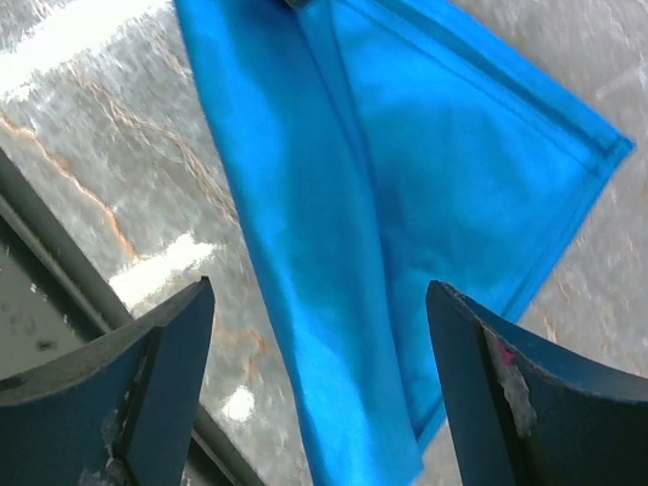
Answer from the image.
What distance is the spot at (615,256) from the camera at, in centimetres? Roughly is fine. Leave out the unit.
23
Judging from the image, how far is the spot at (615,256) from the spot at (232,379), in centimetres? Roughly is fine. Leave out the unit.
20
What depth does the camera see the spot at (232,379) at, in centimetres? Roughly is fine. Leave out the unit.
23
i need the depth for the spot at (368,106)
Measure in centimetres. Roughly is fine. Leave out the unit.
19
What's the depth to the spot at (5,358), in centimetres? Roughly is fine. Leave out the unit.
21
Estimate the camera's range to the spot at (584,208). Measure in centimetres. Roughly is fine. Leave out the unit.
22
